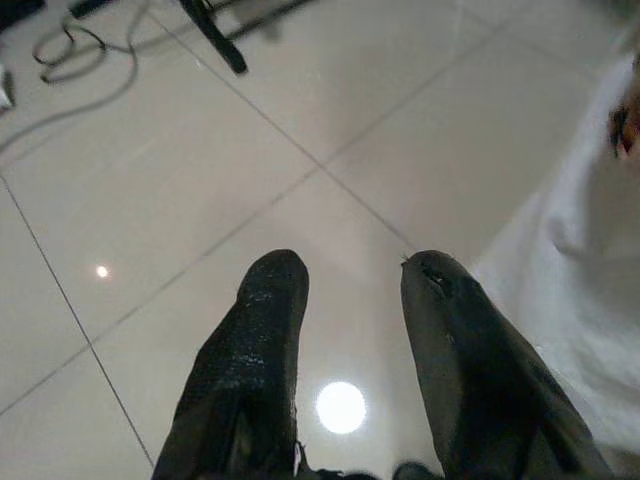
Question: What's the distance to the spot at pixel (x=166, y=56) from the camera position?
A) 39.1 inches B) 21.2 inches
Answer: A

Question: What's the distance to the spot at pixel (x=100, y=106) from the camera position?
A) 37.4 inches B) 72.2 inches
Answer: A

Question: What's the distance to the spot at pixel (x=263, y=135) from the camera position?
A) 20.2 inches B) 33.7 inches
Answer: B

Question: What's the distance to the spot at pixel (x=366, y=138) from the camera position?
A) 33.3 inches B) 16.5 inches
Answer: A

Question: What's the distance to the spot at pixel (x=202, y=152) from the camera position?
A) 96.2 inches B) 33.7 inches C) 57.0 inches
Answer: B

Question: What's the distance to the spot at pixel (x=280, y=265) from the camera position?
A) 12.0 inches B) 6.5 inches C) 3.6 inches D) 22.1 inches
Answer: C

